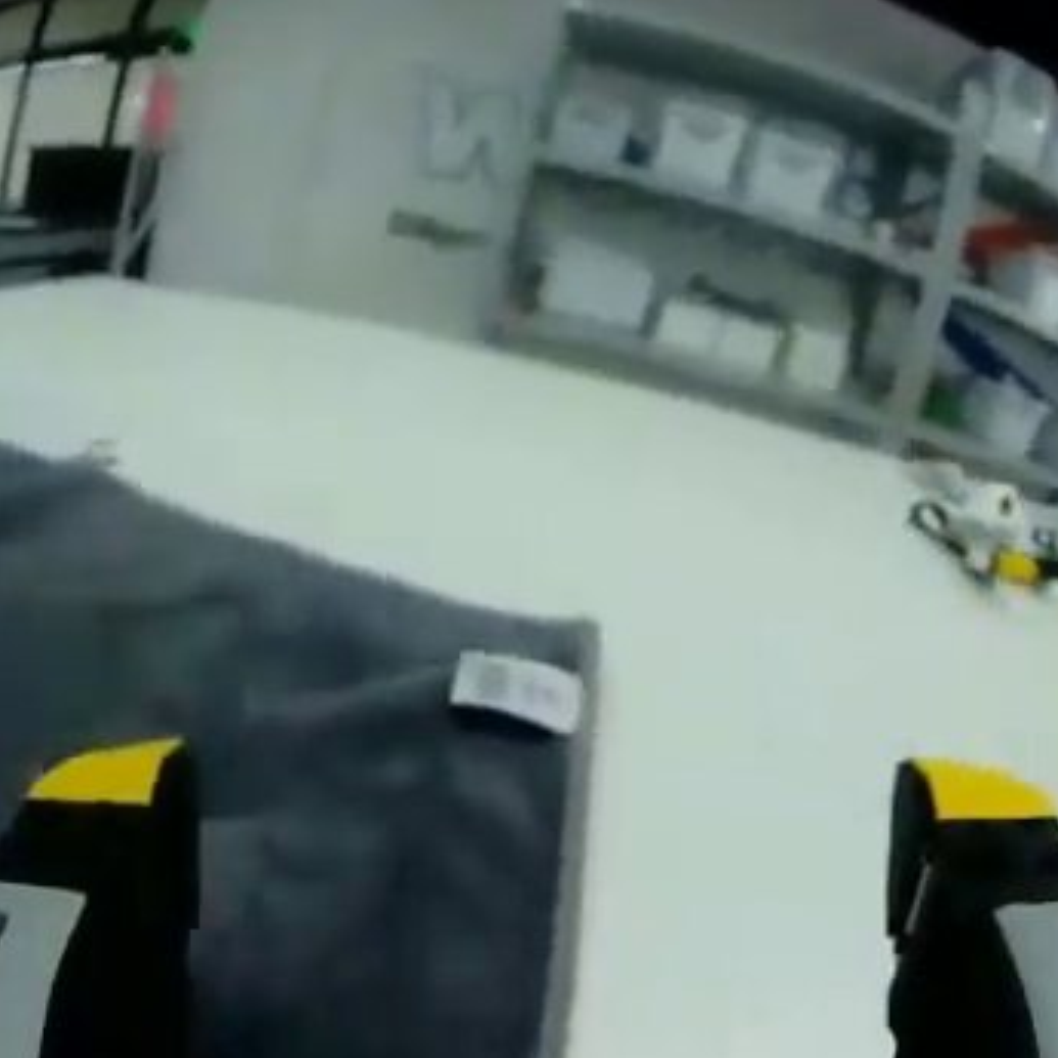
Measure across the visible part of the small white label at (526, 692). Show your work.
Physical span: about 5.3 cm
Opposite edges: (456, 673), (581, 707)
Apparent span = sqrt((581 - 456)^2 + (707 - 673)^2) = 130 px
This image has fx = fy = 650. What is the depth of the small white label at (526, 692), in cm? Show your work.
Distance = focal length * physical span / apparent span = 650 * 5.3 / 130 = 26.5 cm
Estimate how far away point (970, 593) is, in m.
0.489
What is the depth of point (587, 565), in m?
0.406
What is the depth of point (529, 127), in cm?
201.0
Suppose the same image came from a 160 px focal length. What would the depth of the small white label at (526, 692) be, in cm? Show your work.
Distance = focal length * physical span / apparent span = 160 * 5.3 / 130 = 6.5 cm
